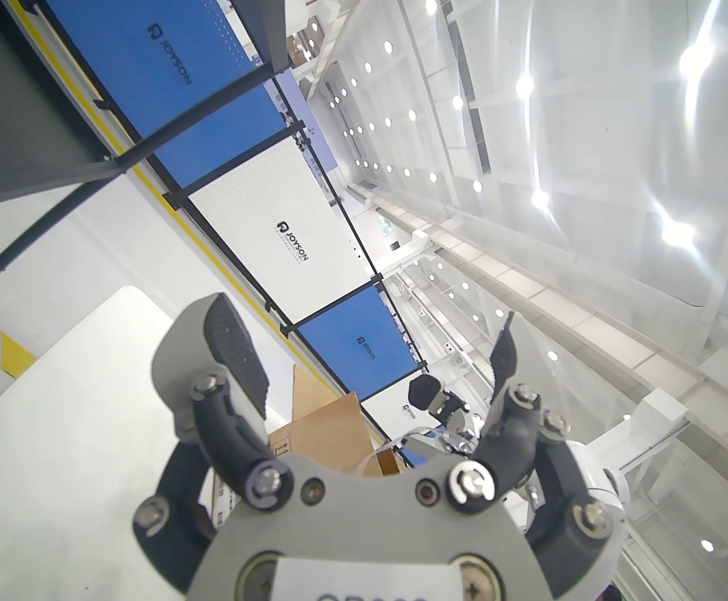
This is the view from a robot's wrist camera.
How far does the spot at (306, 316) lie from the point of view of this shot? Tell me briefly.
About 9.3 ft from the camera.

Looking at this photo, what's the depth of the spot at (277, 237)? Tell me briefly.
Approximately 7.8 ft.

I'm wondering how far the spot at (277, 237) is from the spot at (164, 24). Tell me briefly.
Estimated: 5.1 ft.

